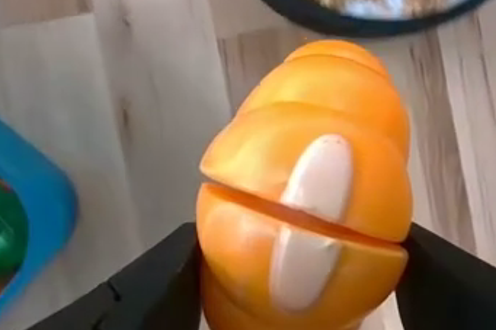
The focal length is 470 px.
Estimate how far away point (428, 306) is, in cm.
8.7
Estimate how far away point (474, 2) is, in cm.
13.5
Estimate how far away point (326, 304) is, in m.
0.080
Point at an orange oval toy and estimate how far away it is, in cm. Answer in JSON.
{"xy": [304, 204], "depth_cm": 7.8}
